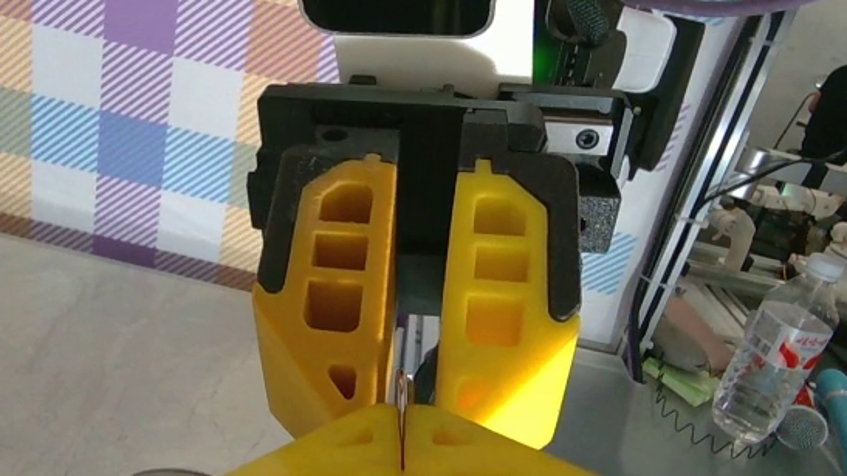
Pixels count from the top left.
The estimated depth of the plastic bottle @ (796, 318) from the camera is 64.3 cm.
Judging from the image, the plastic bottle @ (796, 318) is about 22.8 cm long.
